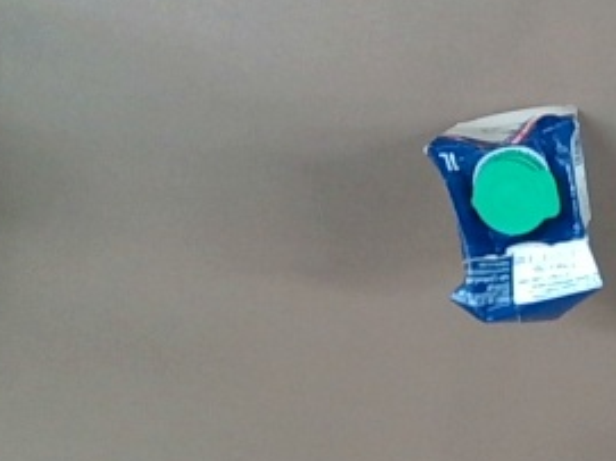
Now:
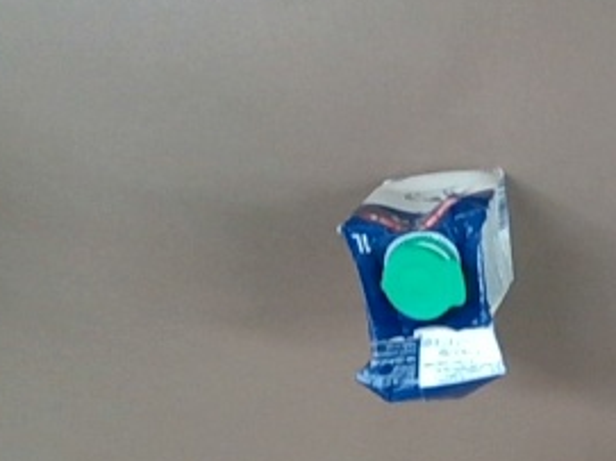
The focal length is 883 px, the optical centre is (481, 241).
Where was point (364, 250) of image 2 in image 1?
[453, 169]
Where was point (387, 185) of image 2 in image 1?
[460, 125]
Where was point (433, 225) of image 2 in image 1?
[520, 141]
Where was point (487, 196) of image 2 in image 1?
[569, 117]
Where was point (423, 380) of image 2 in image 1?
[519, 297]
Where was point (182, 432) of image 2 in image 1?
[268, 388]
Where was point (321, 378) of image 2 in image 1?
[402, 326]
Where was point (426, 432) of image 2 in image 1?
[510, 376]
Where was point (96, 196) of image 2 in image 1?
[171, 157]
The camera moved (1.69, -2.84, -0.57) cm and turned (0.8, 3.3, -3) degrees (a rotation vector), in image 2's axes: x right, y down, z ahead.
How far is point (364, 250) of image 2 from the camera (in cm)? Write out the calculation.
Same point in image 1: (453, 169)
Lens distortion: small
Corrected for the turn = (453, 169) rotated by (-0.8, -3.3, 3) degrees = (406, 178)
Disparity in y = 178 - 250 = -72 px
Pixels from centre = 178 - 241 = -63 px
Depth = (focal length * move down - pixels from centre * move ahead) / disparity = (883 * (-2.84) - (-63) * (-0.57)) / (-72) = (-2507.72 - 35.91) / (-72) = -2543.63 / (-72) = 35.3 cm
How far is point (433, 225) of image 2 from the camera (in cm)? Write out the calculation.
Same point in image 1: (520, 141)
Lens distortion: small
Corrected for the turn = (520, 141) rotated by (-0.8, -3.3, 3) degrees = (474, 154)
Disparity in y = 154 - 225 = -71 px
Pixels from centre = 154 - 241 = -87 px
Depth = (focal length * move down - pixels from centre * move ahead) / disparity = (883 * (-2.84) - (-87) * (-0.57)) / (-71) = (-2507.72 - 49.59) / (-71) = -2557.31 / (-71) = 36.0 cm
